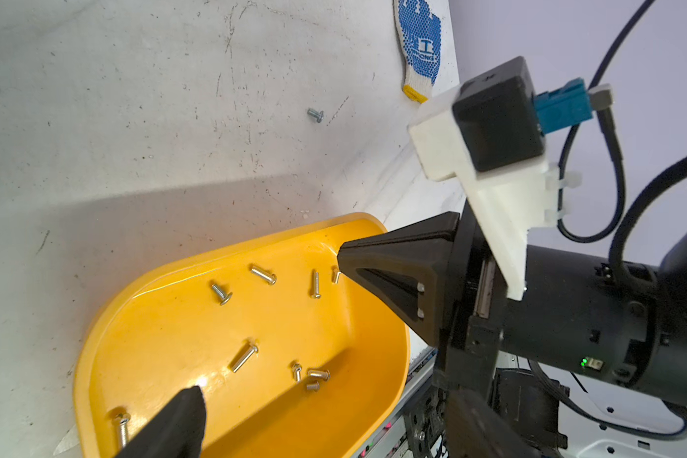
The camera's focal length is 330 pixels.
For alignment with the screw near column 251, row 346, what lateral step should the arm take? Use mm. left: 63 millimeters
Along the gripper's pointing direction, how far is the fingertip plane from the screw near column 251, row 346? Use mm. 132 millimeters
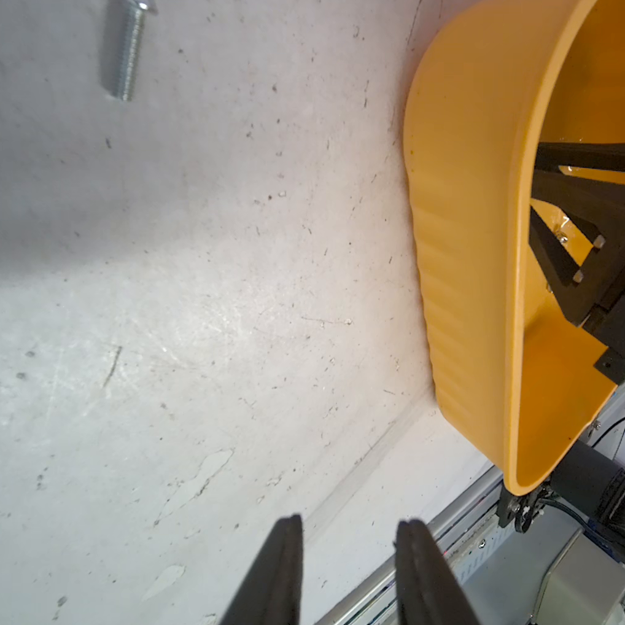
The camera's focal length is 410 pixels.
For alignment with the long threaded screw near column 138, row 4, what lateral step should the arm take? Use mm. left: 51 millimeters
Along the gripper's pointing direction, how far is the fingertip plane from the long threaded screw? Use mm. 55 millimeters
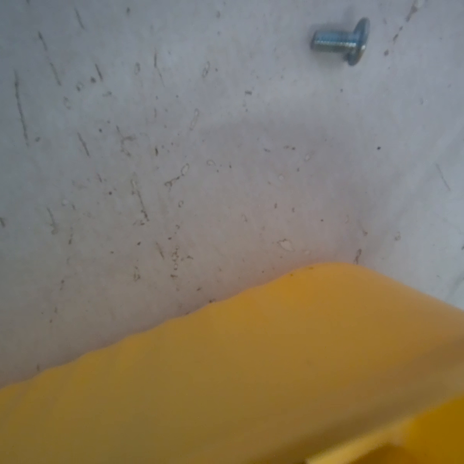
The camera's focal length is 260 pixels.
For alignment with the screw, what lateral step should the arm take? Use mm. right: 45 millimeters
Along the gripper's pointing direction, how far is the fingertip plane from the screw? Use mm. 41 millimeters
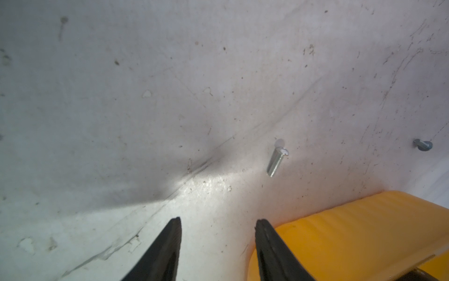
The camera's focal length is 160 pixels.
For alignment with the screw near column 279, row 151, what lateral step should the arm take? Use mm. right: 45 millimeters
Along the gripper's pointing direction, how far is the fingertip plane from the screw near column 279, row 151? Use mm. 41 millimeters
